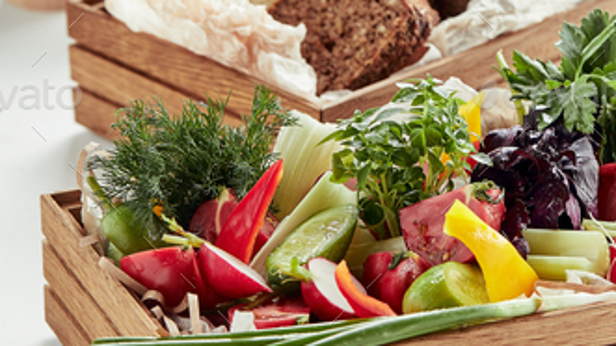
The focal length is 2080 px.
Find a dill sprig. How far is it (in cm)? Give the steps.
Pixel: (187, 155)
Edge pixels: (99, 181), (294, 121)
Size in the image = √((294 - 99)² + (181 - 121)²) = 204 px
Actual size ≈ 8.0 cm
Distance from the camera = focal length · actual size / size in the image = 2080 · 8.0 / 204 = 81.6 cm
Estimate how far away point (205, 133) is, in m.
0.82
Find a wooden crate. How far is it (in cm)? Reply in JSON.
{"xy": [196, 77], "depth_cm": 99.3}
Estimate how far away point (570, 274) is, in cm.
77.9
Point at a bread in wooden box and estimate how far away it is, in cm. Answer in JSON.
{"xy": [350, 12], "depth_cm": 103.4}
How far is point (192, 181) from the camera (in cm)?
81.3
